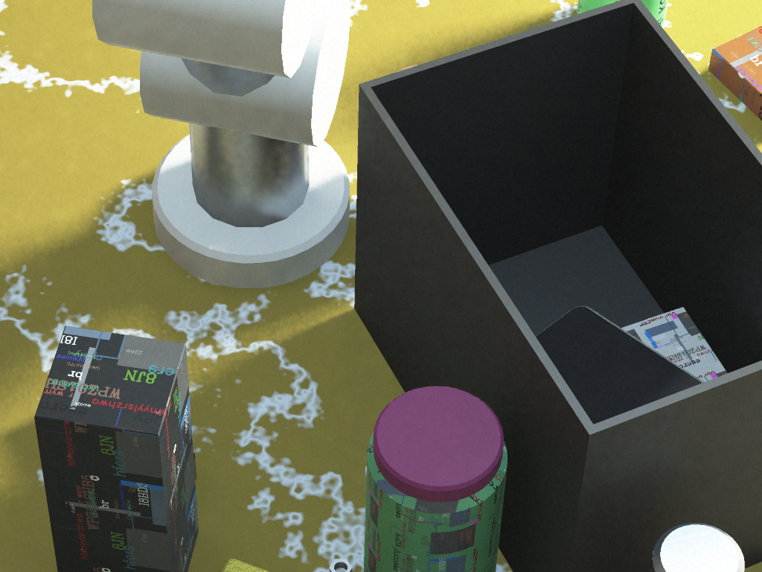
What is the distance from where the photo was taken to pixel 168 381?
4.351 feet

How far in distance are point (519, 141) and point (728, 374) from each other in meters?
0.307

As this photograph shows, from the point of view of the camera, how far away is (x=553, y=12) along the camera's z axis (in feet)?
5.962

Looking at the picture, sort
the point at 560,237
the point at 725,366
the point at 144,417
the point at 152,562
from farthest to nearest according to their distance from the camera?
1. the point at 560,237
2. the point at 725,366
3. the point at 152,562
4. the point at 144,417

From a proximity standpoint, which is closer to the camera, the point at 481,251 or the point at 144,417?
the point at 144,417

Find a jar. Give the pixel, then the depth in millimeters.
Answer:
(434, 484), 1335 millimeters

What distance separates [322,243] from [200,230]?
0.086 meters

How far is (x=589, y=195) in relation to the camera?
1.636m

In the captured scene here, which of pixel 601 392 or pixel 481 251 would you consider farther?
pixel 481 251

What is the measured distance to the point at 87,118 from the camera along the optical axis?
1731mm

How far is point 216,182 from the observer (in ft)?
5.221

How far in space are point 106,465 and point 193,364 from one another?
25.7 cm

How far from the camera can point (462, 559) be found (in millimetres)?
1389

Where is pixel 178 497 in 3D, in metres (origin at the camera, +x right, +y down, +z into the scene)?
(-0.122, 0.128, 1.398)

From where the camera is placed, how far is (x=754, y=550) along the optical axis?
1.472m

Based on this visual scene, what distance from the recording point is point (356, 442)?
154.3 centimetres

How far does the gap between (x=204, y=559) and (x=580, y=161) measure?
0.382 meters

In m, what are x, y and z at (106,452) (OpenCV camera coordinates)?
(-0.157, 0.095, 1.322)
